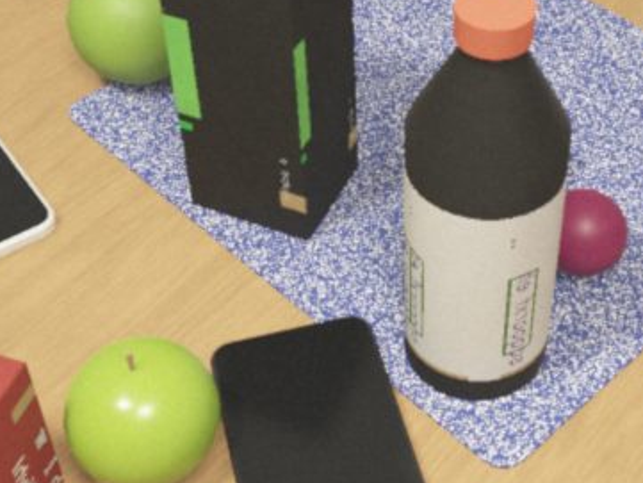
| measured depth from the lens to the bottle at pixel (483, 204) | 47.0 centimeters |
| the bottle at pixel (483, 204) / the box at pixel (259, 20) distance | 13.9 centimeters |
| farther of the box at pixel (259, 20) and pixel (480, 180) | the box at pixel (259, 20) |
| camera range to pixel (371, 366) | 56.6 centimeters |
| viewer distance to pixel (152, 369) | 51.1 centimeters |
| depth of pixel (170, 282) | 62.0 centimeters |
